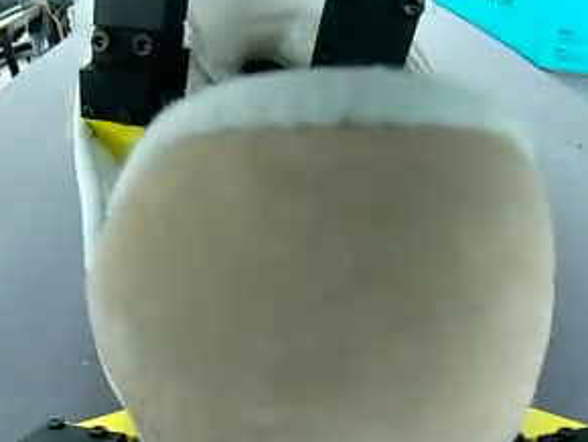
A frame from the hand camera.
Comparing how far the surface at <17, 155> and the surface at <9, 378> are from the camera, the farther is the surface at <17, 155>.
Measured point to point, the surface at <106, 84> and the surface at <564, 108> are 35.1 centimetres apart.
The distance from the camera to the surface at <564, 108> exceeds that to the surface at <21, 205> by 6.7 centimetres.
